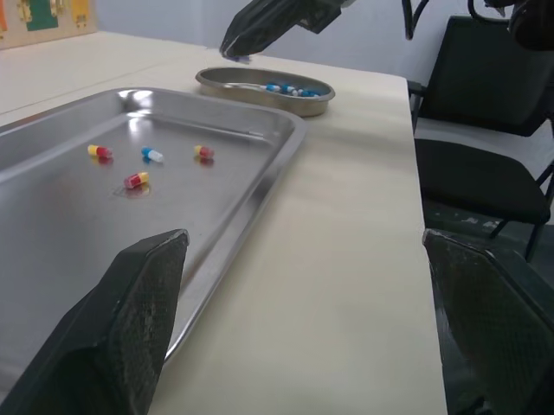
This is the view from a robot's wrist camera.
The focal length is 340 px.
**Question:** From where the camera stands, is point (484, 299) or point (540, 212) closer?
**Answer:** Point (484, 299).

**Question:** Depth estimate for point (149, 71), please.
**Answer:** Approximately 51.3 cm.

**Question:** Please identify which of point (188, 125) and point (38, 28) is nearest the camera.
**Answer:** Point (188, 125).

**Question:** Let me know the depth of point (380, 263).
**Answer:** Approximately 20.4 cm.

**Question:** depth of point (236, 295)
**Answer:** Approximately 17.2 cm.

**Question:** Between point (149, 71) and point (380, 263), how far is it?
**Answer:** Approximately 47.1 cm.

